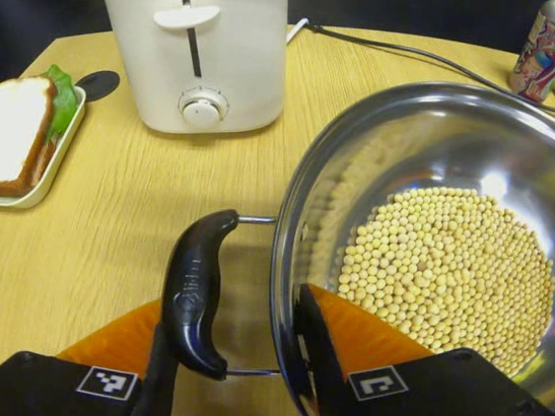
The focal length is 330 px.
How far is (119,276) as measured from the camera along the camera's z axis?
18.0 centimetres

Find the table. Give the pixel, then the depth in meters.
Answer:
[32,275], 0.170 meters

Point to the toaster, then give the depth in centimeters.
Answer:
(197, 31), 15.7 centimeters

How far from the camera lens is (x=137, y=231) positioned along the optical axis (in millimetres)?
197

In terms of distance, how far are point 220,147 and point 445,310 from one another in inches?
8.06

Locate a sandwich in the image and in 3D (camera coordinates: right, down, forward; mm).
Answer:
(4, 133), at (-216, -57, 184)

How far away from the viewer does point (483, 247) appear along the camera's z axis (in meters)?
0.196

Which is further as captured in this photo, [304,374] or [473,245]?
[473,245]

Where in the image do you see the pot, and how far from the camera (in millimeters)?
(469, 143), 203 millimeters

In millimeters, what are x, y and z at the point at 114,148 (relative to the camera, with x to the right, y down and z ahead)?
(-131, -51, 233)

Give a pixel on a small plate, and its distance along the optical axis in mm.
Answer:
(53, 165), 201 mm

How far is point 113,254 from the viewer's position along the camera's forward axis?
0.614ft

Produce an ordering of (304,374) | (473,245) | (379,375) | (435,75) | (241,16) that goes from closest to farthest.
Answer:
(379,375) < (304,374) < (241,16) < (473,245) < (435,75)

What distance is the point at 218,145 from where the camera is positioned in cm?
24.2

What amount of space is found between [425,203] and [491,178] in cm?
6.7

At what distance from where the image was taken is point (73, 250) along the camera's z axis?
18.5 cm

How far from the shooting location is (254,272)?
0.191 m

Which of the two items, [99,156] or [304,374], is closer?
[304,374]

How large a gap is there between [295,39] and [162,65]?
23.2cm

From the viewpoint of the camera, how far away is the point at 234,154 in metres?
0.238

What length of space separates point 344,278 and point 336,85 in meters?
0.213

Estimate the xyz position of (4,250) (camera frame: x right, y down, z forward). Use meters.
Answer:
(-0.196, 0.046, 0.175)
